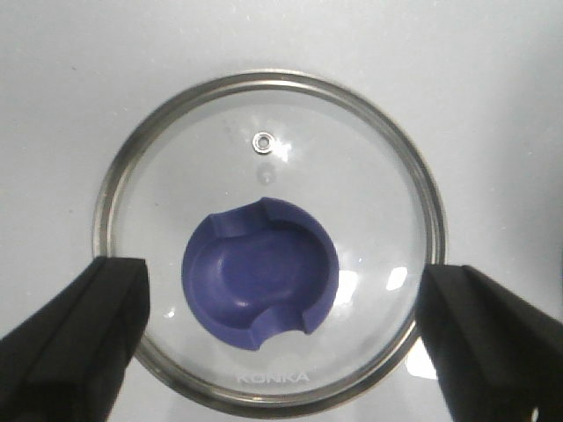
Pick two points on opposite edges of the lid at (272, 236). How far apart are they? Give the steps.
Physical size ≈ 17.4 cm
Opposite edges: (209, 81), (340, 402)
Size in the image = √((340 - 209)² + (402 - 81)²) = 347 px
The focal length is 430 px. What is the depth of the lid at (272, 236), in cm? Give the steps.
Depth = focal length · physical size / size in the image = 430 · 17.4 / 347 = 21.6 cm
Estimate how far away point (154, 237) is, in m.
0.224
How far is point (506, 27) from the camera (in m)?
0.208
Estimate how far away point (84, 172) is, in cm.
22.2
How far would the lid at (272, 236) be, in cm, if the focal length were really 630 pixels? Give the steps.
Depth = focal length · physical size / size in the image = 630 · 17.4 / 347 = 31.6 cm
